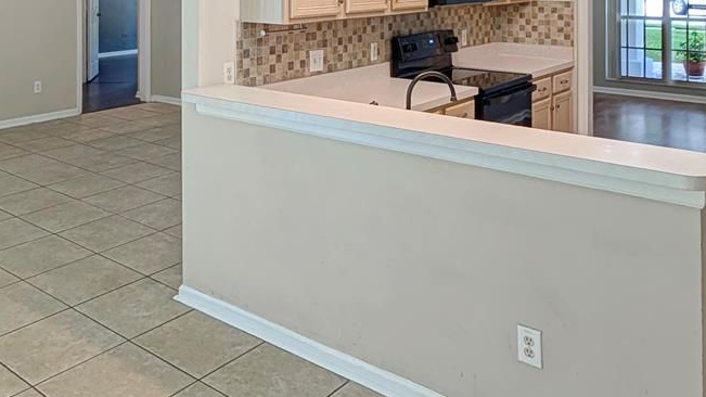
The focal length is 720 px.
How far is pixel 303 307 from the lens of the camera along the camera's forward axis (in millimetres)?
2797

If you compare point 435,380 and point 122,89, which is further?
point 122,89

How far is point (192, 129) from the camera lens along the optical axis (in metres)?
3.04

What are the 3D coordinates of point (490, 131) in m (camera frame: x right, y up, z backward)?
(0.43, 0.21, -2.28)

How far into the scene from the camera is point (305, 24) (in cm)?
393

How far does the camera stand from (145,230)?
4.20 metres

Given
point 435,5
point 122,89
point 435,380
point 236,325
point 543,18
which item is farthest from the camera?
point 122,89

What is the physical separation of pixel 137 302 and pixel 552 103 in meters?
3.30

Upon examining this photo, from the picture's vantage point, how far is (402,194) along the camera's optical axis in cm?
240

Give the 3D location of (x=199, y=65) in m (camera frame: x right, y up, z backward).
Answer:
(-0.67, 0.58, -3.05)

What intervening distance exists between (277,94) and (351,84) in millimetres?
1404

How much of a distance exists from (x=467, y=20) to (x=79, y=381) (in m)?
3.99

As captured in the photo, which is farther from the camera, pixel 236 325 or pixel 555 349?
pixel 236 325

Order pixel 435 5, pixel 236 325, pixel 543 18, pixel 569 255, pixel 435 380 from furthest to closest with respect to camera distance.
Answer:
pixel 543 18, pixel 435 5, pixel 236 325, pixel 435 380, pixel 569 255

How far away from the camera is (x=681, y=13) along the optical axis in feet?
29.5

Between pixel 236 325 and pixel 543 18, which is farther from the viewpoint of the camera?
pixel 543 18

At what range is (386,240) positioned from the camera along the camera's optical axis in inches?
97.6

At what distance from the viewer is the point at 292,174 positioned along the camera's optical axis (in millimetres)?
2710

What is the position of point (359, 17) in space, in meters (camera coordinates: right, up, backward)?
(0.03, 0.99, -3.89)

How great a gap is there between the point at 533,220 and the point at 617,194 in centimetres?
26

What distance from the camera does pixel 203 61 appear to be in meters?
3.05

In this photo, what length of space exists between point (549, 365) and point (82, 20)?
6725mm

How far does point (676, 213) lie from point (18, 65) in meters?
6.50
